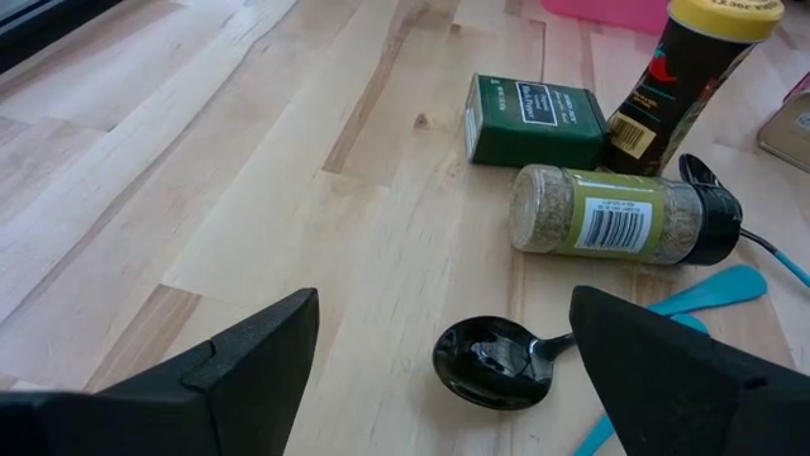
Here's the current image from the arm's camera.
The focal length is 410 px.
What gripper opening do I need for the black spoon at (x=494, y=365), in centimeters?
around 3.8 cm
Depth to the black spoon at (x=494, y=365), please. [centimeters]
around 15.8 cm
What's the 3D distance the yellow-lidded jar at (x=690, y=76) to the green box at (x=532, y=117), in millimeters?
around 81 mm
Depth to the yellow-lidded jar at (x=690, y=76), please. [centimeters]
around 20.9 cm
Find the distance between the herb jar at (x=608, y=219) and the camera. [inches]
around 7.6 in
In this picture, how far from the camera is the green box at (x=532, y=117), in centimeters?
around 24.7 cm
